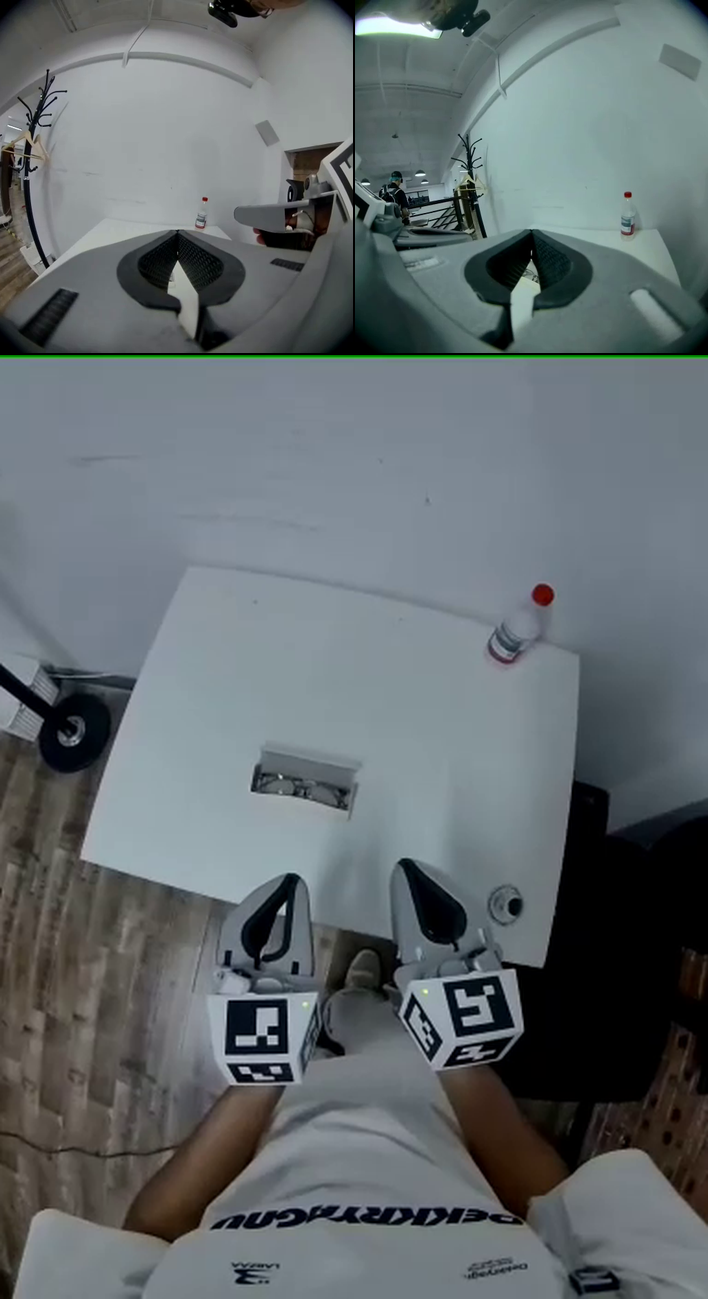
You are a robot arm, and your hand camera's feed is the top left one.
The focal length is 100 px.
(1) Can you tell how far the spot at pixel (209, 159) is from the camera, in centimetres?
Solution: roughly 72.3 centimetres
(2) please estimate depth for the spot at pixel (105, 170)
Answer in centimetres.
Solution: roughly 63.5 centimetres
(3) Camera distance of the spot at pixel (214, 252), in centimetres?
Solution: roughly 6.0 centimetres
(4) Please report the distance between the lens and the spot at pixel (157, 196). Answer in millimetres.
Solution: roughly 681 millimetres
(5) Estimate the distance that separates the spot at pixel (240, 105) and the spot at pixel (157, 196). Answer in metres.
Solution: roughly 1.067 metres
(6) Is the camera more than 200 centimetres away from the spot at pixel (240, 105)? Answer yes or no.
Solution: no
